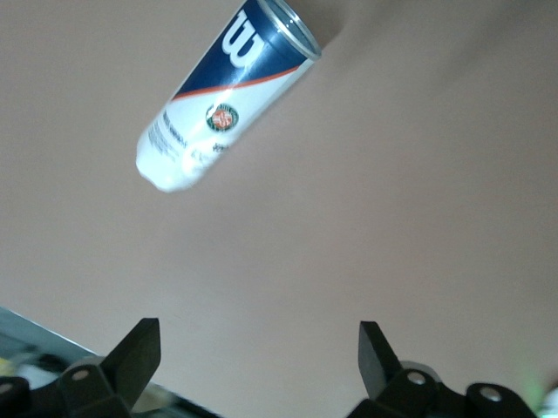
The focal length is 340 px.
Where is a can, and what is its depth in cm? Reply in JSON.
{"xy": [266, 48], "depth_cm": 25.9}
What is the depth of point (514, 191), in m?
0.363
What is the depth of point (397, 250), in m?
0.436
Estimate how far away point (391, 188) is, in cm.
38.7
